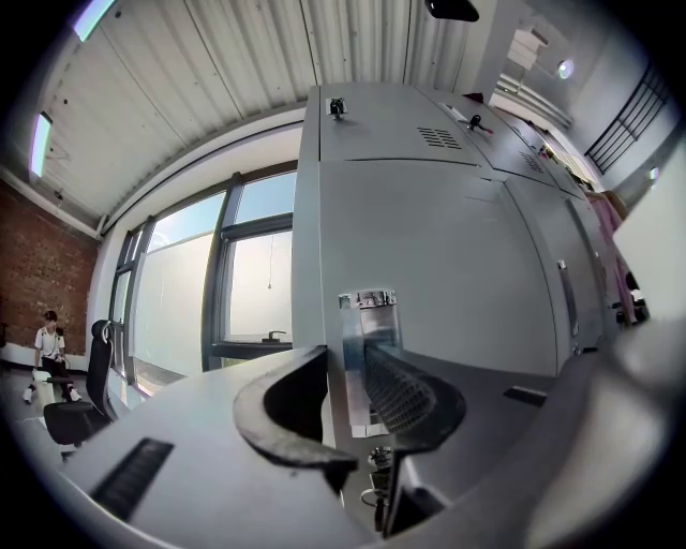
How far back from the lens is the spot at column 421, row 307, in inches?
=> Roughly 4.9 inches from the viewpoint.
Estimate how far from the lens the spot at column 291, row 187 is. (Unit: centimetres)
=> About 124.4 centimetres.
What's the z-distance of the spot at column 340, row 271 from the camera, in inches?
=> About 5.2 inches from the camera.
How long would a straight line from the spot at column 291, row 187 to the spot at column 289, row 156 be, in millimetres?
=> I'd say 318 millimetres.
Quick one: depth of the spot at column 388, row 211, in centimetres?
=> Somewhere near 14.4 centimetres.
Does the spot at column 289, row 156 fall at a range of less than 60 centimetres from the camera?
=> nope
